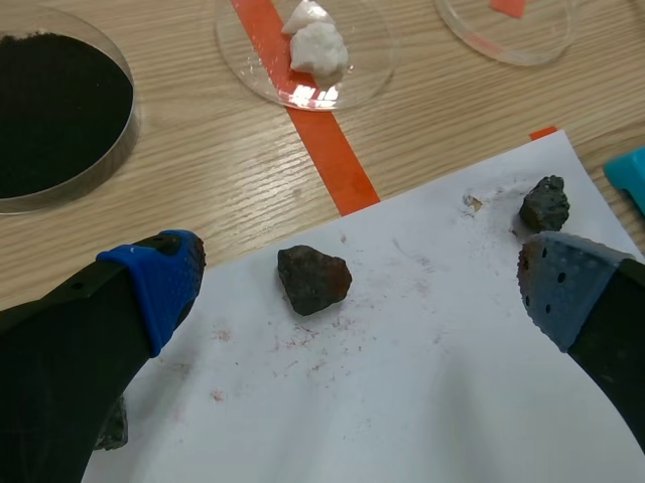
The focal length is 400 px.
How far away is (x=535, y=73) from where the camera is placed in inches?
8.81

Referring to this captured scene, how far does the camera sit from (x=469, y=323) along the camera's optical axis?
6.48 inches

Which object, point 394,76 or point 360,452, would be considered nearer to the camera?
point 360,452

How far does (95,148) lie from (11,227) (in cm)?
4.1

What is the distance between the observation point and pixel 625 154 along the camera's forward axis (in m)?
0.203

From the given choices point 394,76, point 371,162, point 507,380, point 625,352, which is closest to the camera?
point 625,352

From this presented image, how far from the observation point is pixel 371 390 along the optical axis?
14.8 cm

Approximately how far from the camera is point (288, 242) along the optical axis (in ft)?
0.528

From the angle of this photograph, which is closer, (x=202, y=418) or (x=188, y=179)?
(x=202, y=418)

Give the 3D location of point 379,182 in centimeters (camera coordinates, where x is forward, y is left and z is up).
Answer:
(17.9, -2.4, 3.0)

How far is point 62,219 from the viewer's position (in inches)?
5.78

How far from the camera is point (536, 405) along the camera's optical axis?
0.519 ft

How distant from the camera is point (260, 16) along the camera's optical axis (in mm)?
198

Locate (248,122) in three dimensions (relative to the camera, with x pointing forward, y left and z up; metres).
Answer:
(0.177, 0.035, 0.057)

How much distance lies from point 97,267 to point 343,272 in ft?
0.277

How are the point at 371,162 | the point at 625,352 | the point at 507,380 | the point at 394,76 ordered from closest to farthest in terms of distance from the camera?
the point at 625,352 < the point at 507,380 < the point at 371,162 < the point at 394,76

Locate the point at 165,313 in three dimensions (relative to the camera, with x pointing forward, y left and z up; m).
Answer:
(0.093, 0.038, -0.015)

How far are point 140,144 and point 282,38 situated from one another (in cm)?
8.9

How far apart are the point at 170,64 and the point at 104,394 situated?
0.506ft

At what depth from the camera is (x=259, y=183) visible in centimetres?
16.7

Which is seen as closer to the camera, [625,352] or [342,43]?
[625,352]

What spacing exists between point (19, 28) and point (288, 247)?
0.149 m

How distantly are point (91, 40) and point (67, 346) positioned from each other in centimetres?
16.4
